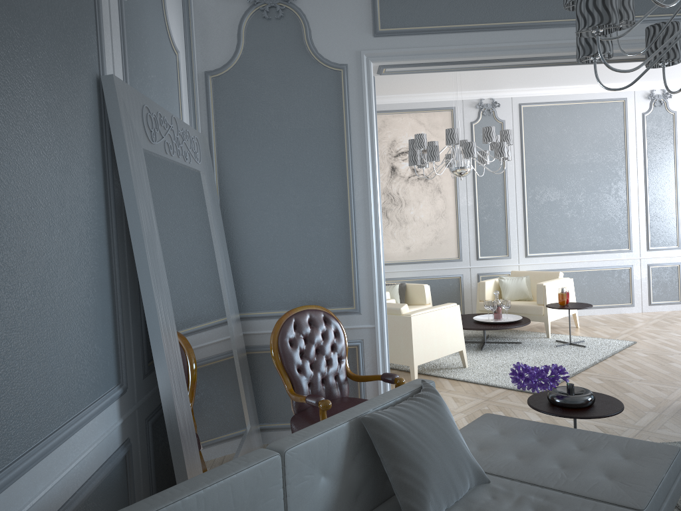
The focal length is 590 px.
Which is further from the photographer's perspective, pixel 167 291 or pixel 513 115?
pixel 513 115

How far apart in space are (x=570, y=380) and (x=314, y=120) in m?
2.76

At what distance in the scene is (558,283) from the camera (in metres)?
6.15

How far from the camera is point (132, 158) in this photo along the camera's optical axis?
1954 mm

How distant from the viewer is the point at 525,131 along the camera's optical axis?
704 centimetres

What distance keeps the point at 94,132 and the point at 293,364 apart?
1.64 m

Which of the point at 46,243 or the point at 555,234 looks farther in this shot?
the point at 555,234

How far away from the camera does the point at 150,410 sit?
2.25 metres

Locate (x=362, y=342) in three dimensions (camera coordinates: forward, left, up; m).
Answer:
(3.45, -0.13, -0.57)

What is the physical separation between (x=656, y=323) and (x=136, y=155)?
6152 millimetres

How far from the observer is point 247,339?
344cm

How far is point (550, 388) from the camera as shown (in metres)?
2.63

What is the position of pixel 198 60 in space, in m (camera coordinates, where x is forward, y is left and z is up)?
(3.38, 0.81, 1.06)

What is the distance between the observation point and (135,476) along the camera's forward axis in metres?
2.05

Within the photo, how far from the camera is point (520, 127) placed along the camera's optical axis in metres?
7.04

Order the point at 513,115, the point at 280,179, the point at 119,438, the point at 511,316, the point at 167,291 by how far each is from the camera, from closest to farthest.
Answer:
the point at 119,438
the point at 167,291
the point at 280,179
the point at 511,316
the point at 513,115

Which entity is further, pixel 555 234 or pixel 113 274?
pixel 555 234

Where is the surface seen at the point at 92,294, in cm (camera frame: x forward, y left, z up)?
(178, 75, -15)

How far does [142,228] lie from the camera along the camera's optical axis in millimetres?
1927

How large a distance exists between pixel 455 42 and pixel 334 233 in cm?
130

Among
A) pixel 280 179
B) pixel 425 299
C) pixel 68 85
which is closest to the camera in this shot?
pixel 68 85

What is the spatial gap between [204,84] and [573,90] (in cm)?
516

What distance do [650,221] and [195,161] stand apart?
610cm
